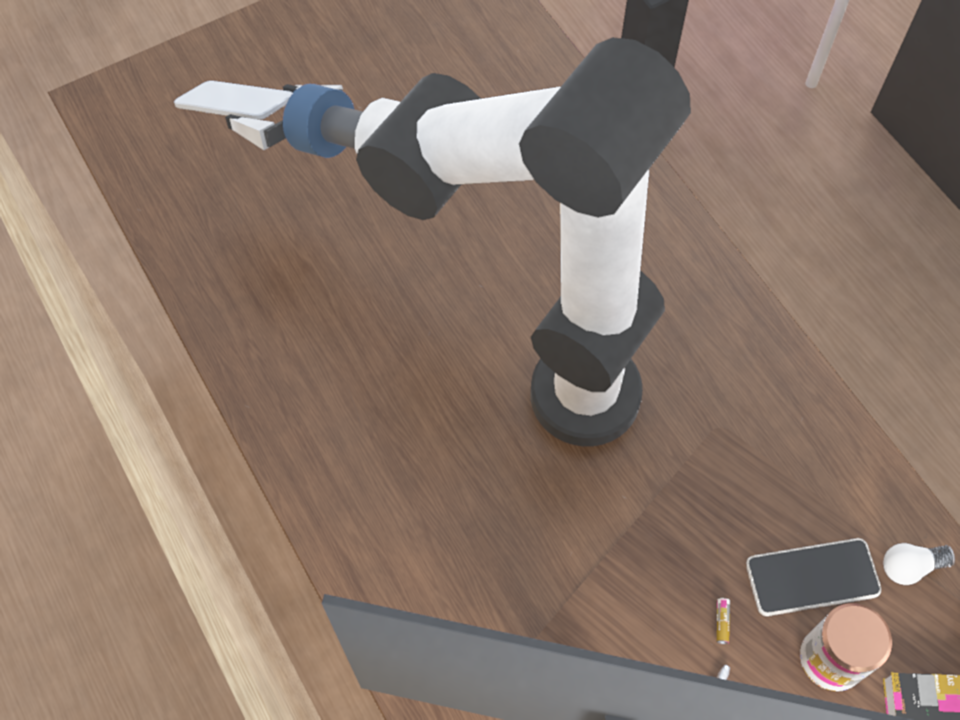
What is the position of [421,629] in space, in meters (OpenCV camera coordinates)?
(-0.046, 0.214, 0.952)

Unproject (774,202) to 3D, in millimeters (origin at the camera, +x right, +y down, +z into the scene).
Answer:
(674, -360, 2746)

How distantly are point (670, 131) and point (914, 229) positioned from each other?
1.855 meters

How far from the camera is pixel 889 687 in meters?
1.358

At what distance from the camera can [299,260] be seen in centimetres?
162.9

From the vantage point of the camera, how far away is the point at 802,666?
1.378 metres

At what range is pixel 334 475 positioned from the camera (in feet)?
4.891

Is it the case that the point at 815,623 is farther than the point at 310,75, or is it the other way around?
the point at 310,75

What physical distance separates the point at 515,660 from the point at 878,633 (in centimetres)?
50.8

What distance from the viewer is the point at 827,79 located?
2903mm

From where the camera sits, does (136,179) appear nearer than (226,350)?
No

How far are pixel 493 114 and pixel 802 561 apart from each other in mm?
668

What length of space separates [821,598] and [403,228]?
0.726 metres

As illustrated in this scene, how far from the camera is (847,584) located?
1417 mm

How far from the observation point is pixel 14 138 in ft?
9.301

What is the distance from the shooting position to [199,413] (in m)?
2.518

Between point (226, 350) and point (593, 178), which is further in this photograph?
point (226, 350)

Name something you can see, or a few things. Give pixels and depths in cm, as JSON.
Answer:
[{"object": "can", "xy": [845, 647], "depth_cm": 128.2}, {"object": "phone", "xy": [233, 100], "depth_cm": 146.0}]
